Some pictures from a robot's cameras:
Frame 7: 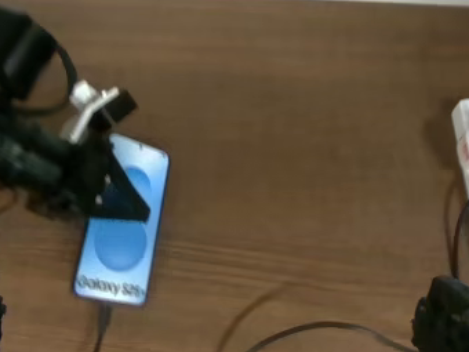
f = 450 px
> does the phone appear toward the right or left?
left
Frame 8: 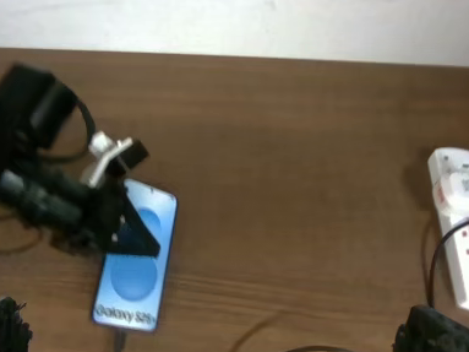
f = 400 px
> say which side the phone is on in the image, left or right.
left
